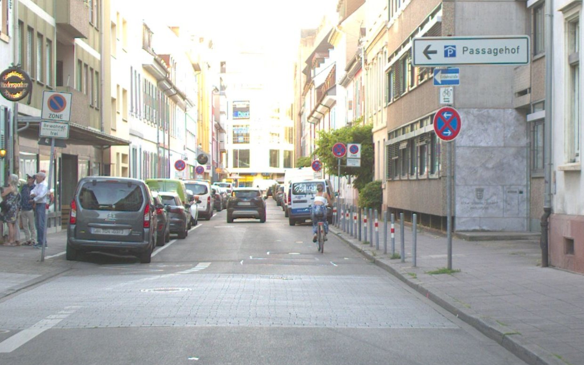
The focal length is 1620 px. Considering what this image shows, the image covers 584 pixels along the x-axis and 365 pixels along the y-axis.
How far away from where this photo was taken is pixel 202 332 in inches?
669

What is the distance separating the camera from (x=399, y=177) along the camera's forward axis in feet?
229

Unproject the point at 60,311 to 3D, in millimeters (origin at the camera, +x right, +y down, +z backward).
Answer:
(-2863, 1593, -19998)

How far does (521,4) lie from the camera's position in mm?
46153

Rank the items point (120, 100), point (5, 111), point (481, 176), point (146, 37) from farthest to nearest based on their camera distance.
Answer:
point (146, 37) > point (120, 100) > point (481, 176) > point (5, 111)

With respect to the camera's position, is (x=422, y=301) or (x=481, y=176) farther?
(x=481, y=176)

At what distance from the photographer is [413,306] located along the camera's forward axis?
21.0m

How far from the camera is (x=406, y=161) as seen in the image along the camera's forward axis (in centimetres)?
6338

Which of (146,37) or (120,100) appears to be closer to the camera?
(120,100)

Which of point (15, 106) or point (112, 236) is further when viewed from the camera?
point (15, 106)

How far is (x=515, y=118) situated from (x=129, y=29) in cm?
2448

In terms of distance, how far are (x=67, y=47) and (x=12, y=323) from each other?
103ft

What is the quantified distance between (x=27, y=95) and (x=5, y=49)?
1.70 metres

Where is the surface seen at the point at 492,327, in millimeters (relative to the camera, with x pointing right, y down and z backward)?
(2242, 1605, -18020)

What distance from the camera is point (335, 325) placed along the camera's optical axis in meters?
18.3

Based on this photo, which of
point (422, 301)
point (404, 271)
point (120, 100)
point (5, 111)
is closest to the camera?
point (422, 301)

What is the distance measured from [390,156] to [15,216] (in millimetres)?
39289

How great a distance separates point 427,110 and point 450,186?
825 cm

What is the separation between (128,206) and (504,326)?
1759cm

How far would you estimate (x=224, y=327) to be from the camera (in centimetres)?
1769

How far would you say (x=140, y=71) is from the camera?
7247 centimetres

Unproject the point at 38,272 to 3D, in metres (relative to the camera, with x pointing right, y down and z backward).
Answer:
(-4.54, 1.60, -28.96)

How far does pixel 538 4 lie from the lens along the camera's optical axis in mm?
46155
